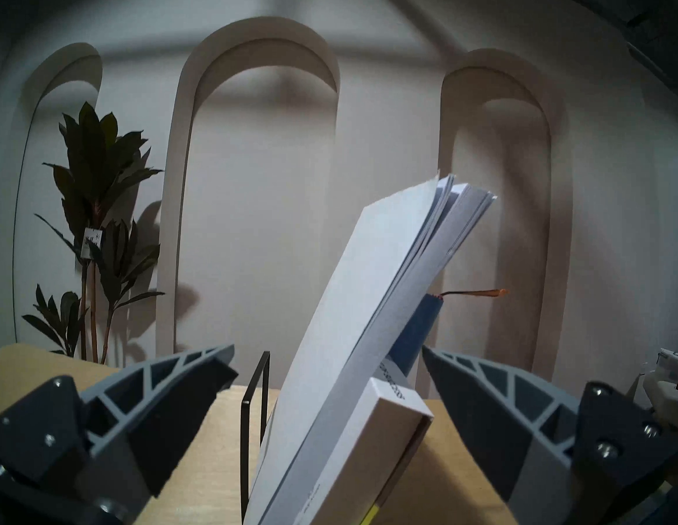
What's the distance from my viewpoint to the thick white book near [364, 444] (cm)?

12.8 cm from the camera.

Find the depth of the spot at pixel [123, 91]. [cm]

I'd estimate 121.5 cm.

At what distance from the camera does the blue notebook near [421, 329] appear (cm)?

Estimated at 18.9 cm.

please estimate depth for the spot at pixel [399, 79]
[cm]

Somewhere near 130.1 cm.

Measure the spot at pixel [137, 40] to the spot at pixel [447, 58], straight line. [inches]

Best guess: 64.2 in.

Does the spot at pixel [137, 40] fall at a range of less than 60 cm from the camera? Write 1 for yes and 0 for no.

0

